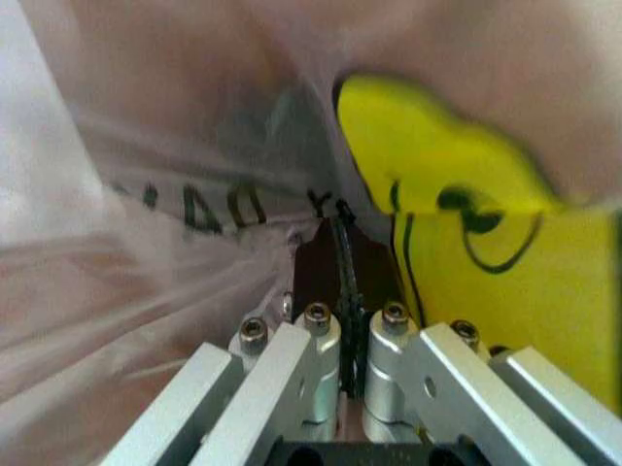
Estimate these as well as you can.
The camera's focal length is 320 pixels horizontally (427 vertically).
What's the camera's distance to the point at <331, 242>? 13.0 cm.
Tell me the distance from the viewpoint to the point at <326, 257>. 12.2 cm.
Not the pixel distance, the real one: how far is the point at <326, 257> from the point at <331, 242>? 1.0 cm.
